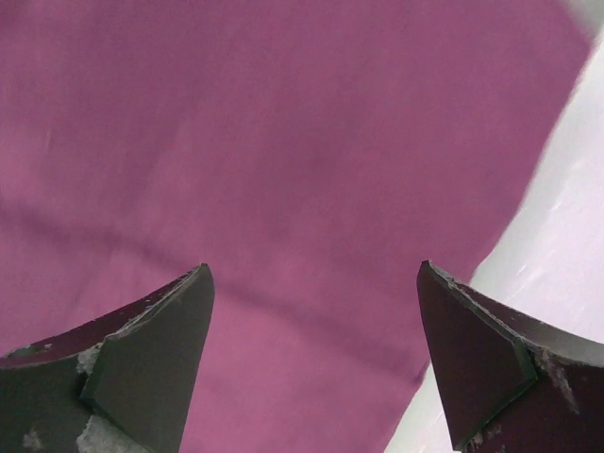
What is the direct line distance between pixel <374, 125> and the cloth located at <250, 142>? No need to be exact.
Approximately 0.08 m.
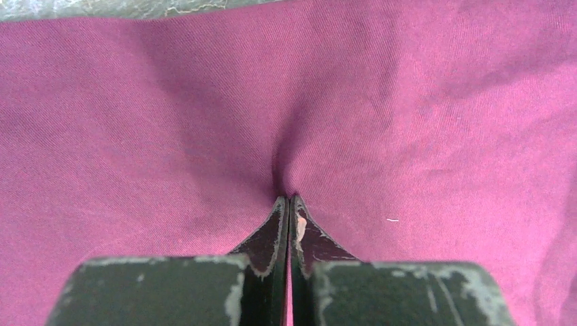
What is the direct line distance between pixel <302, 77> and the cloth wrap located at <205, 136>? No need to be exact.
Approximately 0.05 m.
